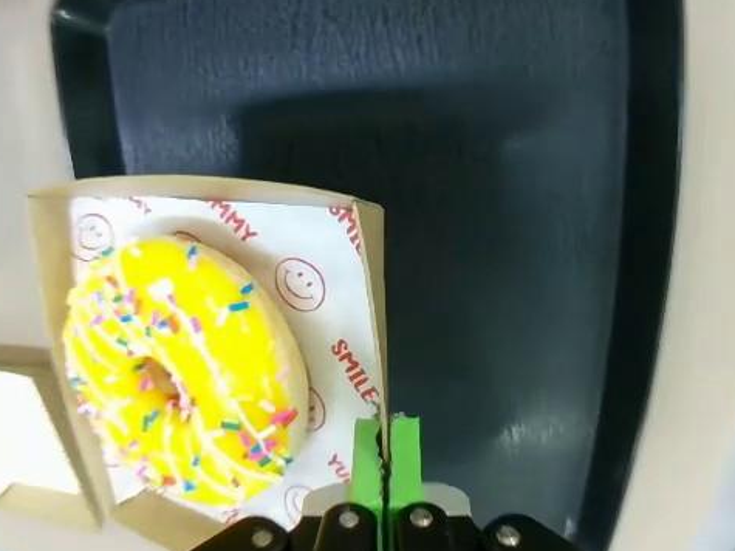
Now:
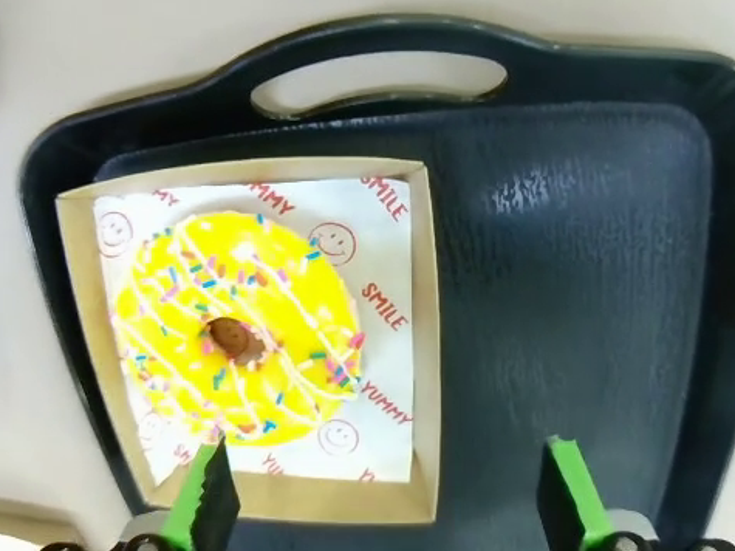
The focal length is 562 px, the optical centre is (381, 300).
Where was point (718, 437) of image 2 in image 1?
[654, 258]
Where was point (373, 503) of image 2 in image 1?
hidden
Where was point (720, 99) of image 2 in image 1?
out of view
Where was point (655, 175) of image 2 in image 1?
[572, 5]
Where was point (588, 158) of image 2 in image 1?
out of view
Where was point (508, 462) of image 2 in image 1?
[451, 276]
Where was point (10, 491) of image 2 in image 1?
out of view
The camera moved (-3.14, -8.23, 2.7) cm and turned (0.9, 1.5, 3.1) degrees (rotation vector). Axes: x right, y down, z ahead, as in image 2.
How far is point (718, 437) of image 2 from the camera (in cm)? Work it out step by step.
In image 1: (654, 258)
Lens distortion: too large to triangulate
Depth ≈ 21.2 cm
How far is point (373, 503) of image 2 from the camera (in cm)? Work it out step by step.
In image 1: hidden, so can't triangulate
Depth ≈ 22.4 cm
